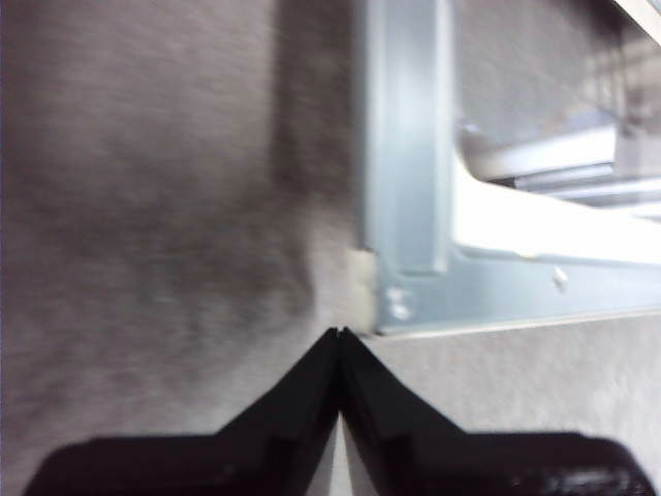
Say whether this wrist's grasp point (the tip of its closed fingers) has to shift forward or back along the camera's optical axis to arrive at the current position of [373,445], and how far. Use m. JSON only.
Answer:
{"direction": "back", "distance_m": 0.046}

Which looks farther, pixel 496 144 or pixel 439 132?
pixel 496 144

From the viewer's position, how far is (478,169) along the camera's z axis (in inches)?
8.32

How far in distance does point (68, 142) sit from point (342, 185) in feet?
0.271

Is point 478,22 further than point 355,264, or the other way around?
point 478,22

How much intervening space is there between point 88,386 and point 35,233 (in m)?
0.038

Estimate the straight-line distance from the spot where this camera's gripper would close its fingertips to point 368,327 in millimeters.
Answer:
20

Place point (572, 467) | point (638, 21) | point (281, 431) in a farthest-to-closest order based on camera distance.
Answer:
point (638, 21), point (281, 431), point (572, 467)

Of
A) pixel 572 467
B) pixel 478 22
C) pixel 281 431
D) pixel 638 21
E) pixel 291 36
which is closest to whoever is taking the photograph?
pixel 572 467

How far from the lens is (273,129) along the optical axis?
0.143 metres

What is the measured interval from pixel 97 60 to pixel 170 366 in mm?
78

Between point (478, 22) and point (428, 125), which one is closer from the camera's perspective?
point (428, 125)

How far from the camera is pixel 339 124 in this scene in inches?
6.30

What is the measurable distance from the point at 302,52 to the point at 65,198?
83 mm

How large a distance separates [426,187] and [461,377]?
0.393ft

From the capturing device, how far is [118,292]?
11.6 cm

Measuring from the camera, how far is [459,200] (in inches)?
4.84

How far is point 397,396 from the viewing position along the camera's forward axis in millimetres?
91

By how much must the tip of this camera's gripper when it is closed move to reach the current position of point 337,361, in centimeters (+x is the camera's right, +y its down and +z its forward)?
(-0.1, -0.3, -1.3)

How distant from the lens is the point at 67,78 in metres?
0.109

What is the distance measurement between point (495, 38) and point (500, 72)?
1.5 cm

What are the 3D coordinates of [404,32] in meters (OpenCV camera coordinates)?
(0.016, -0.052, 0.112)

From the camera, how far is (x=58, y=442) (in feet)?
0.356

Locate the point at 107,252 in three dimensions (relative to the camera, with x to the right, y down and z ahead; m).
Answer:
(-0.056, 0.001, 0.115)

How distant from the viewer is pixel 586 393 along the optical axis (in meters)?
0.288

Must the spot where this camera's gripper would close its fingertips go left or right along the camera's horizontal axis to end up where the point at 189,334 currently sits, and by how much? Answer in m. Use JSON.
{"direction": "left", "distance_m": 0.041}

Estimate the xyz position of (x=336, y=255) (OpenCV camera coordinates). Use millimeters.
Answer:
(-1, 2, 160)
